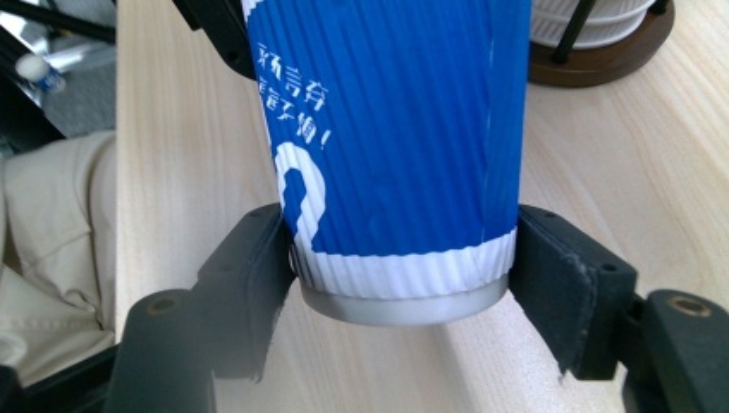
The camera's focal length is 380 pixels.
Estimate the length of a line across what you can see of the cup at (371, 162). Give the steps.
Actual size ~ 4.7 cm
Opposite edges: (275, 162), (520, 162)
Size in pixels = 520 - 275 = 245 px
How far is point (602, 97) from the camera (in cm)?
19.5
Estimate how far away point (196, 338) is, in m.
0.057
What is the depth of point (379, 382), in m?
0.154
